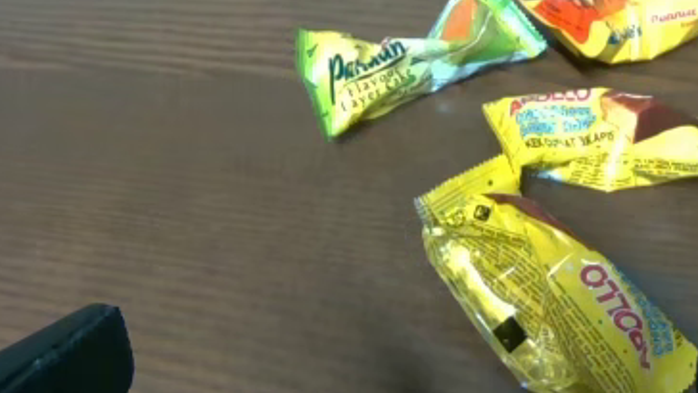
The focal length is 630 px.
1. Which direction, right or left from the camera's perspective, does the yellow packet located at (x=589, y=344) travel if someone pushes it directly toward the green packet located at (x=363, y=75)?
left
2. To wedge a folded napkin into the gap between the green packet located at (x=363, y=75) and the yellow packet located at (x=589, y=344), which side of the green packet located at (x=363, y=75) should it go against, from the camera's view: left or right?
right
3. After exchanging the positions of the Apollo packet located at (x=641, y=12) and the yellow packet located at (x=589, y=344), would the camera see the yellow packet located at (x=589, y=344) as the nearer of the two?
no
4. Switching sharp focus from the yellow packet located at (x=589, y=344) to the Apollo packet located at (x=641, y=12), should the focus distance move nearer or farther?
farther
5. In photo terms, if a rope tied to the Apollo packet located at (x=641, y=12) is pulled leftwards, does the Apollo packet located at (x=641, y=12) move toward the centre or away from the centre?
toward the centre
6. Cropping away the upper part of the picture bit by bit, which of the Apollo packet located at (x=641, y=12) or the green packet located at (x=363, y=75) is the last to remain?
the green packet
